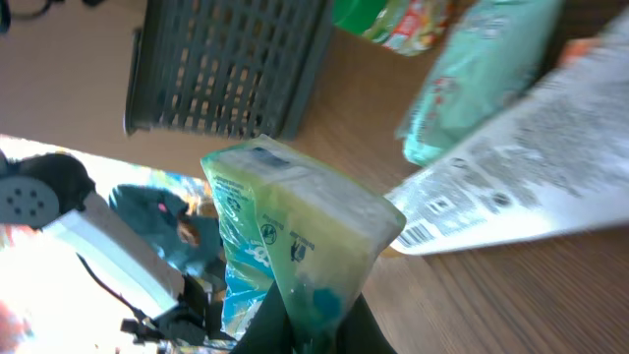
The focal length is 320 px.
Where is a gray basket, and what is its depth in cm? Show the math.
Pixel: (228, 53)
Endpoints: (132, 69), (316, 69)
Apparent size = 316 - 132 = 184 px
Actual size ≈ 29.1 cm
Depth = focal length · actual size / apparent size = 320 · 29.1 / 184 = 50.6 cm
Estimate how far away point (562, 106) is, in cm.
11.4
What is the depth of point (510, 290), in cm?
17.4
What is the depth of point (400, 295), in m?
0.252
